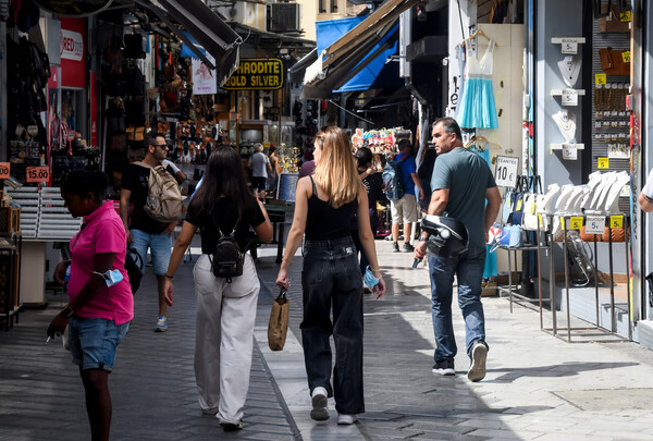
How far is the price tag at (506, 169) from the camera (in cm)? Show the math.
Edges: (506, 155), (506, 187)
Physical size ≈ 34.4 cm
Size in the image = 187 − 155 = 32 px
Focal length ≈ 1170 px
Depth = focal length × physical size / size in the image = 1170 × 34.4 / 32 = 1257.8 cm
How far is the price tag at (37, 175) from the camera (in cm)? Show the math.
Edges: (25, 174), (49, 174)
Physical size ≈ 26.5 cm
Size in the image = 49 − 25 = 24 px
Depth = focal length × physical size / size in the image = 1170 × 26.5 / 24 = 1291.9 cm
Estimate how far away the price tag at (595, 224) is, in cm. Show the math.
Edges: (584, 225), (605, 225)
Physical size ≈ 17.8 cm
Size in the image = 605 − 584 = 21 px
Depth = focal length × physical size / size in the image = 1170 × 17.8 / 21 = 991.7 cm
